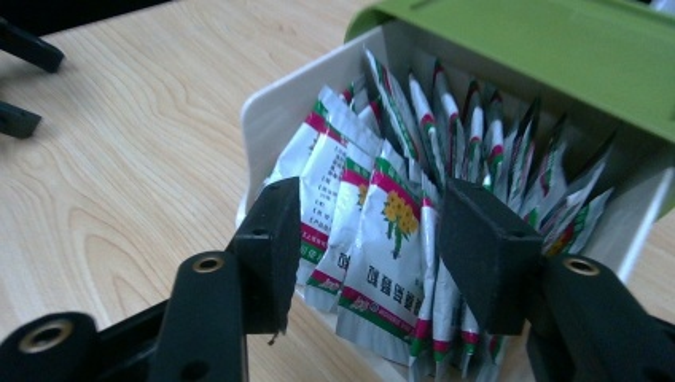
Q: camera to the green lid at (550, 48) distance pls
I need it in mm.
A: 153 millimeters.
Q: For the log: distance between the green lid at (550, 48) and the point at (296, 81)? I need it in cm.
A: 11.4 centimeters.
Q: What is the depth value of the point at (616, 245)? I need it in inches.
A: 4.4 inches.
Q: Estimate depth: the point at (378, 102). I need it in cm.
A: 18.9 centimeters.
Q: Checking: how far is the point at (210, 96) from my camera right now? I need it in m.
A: 0.318 meters.
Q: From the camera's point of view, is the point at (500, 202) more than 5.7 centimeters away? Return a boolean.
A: True
